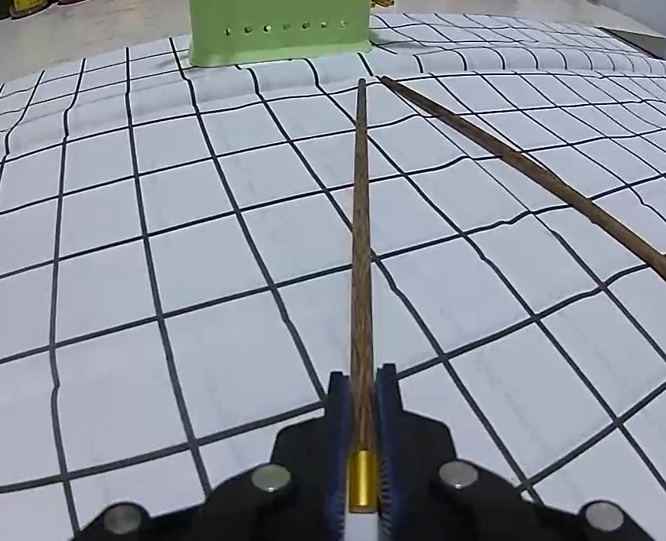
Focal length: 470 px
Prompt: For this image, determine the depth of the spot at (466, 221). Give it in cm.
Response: 19.0 centimetres from the camera.

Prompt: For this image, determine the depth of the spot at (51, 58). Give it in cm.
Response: 36.3 centimetres from the camera.

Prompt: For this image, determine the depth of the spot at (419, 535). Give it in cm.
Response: 6.7 centimetres from the camera.

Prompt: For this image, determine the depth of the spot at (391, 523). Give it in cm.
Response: 7.0 centimetres from the camera.

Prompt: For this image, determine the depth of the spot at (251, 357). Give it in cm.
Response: 14.0 centimetres from the camera.

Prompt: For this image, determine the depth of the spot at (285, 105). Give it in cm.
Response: 26.0 centimetres from the camera.

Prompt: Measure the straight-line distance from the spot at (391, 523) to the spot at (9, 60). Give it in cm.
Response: Roughly 54.0 centimetres in a straight line.

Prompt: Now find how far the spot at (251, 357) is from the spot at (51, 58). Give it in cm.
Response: approx 40.5 centimetres

